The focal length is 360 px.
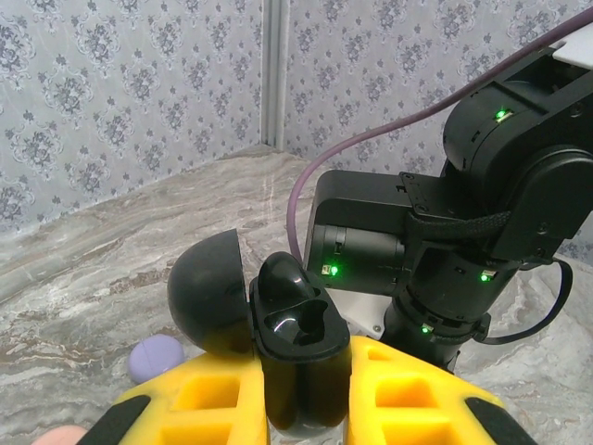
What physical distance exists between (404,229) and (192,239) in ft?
1.269

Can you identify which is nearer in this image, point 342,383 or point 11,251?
point 342,383

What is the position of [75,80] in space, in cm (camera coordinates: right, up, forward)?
(-32.3, 20.5, 51.5)

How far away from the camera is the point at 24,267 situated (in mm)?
446

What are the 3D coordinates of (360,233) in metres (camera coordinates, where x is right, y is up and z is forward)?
(0.033, -0.006, 0.201)

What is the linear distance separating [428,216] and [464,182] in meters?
0.030

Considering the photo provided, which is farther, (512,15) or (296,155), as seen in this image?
(296,155)

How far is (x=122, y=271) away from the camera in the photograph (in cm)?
45.5

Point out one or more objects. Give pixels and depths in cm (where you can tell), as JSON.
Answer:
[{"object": "black charging case", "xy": [301, 342]}, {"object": "glossy black earbud", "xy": [283, 277], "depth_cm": 9.1}]

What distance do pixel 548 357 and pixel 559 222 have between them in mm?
312

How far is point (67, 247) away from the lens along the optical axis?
1.585 feet

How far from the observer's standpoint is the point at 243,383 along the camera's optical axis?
0.065 metres

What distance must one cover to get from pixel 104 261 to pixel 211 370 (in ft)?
1.524

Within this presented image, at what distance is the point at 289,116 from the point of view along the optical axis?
85.9cm

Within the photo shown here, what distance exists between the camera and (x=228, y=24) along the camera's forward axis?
691 millimetres

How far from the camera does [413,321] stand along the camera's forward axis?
0.793 feet

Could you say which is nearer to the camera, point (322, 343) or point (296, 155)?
point (322, 343)

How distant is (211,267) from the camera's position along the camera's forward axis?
73 millimetres
